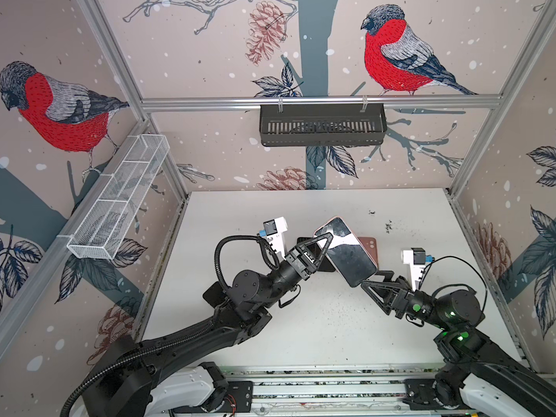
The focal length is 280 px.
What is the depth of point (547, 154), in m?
0.779
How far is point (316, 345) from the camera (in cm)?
83.4
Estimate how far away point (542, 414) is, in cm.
47.2
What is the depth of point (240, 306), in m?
0.525
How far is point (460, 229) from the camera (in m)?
1.127
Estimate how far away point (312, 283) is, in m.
0.966
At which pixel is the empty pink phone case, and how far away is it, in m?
(369, 244), 1.071 m
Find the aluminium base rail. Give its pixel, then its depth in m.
(276, 393), 0.757 m
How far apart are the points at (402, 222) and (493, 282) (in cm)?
37.8
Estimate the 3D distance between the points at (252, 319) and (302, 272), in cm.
14.2
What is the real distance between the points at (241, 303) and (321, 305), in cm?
44.9
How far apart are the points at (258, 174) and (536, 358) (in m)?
1.147
